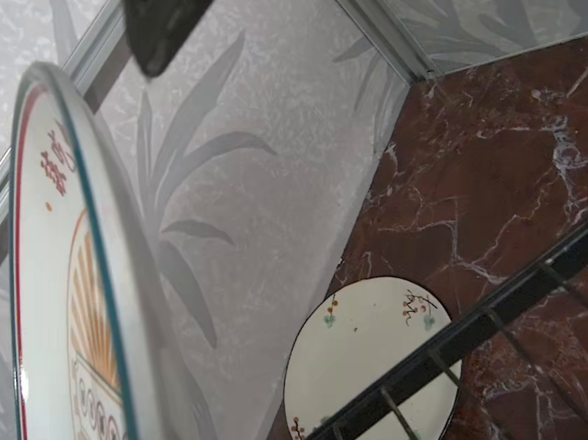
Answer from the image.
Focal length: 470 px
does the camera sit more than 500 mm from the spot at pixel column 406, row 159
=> yes
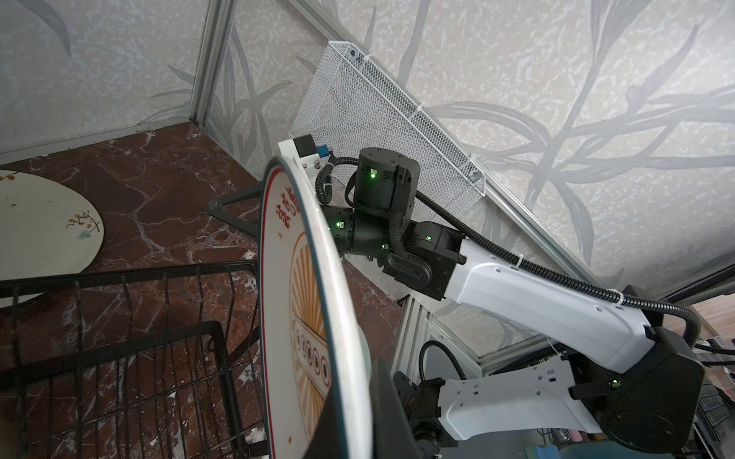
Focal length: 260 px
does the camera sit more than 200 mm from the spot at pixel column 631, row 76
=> yes
